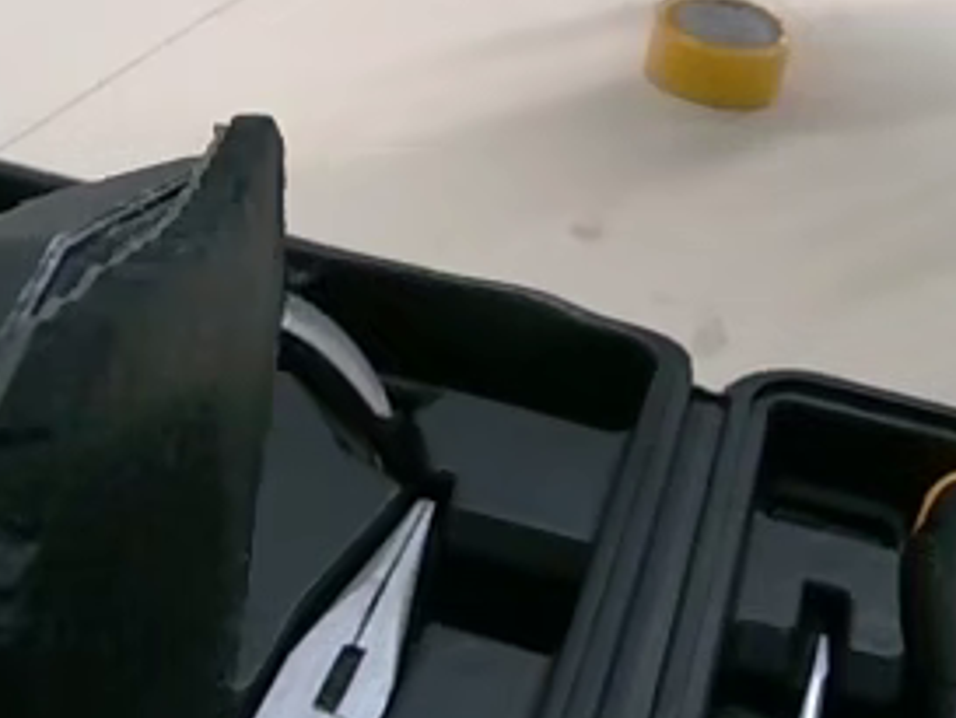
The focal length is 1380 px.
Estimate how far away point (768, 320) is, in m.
0.369
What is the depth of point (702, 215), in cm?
41.5
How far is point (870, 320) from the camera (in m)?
0.378
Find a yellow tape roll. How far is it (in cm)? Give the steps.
Position in the image: (716, 43)
Opposite edges: (654, 38), (784, 64)
Size in pixels = sqrt((784 - 654)**2 + (64 - 38)**2) = 133 px
Physical size ~ 4.6 cm
Depth = focal length * physical size / size in pixels = 1380 * 4.6 / 133 = 47.7 cm
